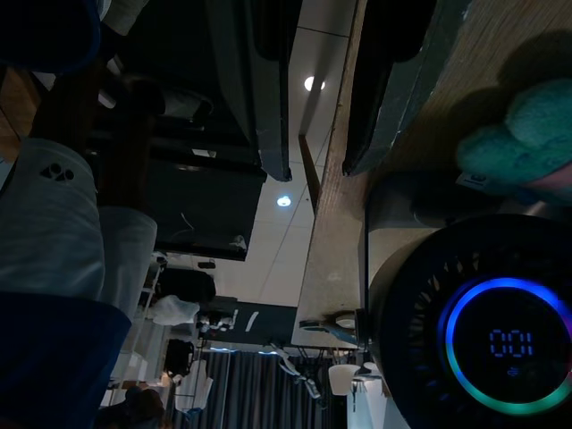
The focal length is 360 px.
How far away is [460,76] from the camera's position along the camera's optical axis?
16.3cm

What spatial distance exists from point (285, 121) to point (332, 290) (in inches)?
17.36

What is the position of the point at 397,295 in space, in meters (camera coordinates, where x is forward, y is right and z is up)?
(0.184, 0.057, -0.040)

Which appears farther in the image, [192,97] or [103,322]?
[192,97]

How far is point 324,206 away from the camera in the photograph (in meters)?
0.299

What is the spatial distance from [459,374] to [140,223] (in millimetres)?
822

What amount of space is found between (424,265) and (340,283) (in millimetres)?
290

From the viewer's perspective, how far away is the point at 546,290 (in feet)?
0.574

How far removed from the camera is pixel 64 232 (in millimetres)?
630

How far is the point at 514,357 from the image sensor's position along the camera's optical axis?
0.171m

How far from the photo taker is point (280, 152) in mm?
89

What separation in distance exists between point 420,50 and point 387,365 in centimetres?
16.0

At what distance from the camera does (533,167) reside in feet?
0.579

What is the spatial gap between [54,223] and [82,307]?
15.4cm

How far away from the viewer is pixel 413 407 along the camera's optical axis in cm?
17.5

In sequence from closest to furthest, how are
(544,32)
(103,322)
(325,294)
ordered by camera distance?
1. (544,32)
2. (325,294)
3. (103,322)

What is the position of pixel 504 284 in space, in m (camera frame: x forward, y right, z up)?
(0.177, 0.109, -0.034)

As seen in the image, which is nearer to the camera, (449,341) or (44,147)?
(449,341)

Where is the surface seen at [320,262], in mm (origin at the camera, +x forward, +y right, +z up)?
(402, 38, -50)

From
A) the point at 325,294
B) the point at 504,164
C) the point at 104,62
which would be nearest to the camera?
the point at 504,164

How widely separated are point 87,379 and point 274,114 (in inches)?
27.68

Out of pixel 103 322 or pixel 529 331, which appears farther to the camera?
pixel 103 322

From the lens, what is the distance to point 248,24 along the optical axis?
0.061 metres
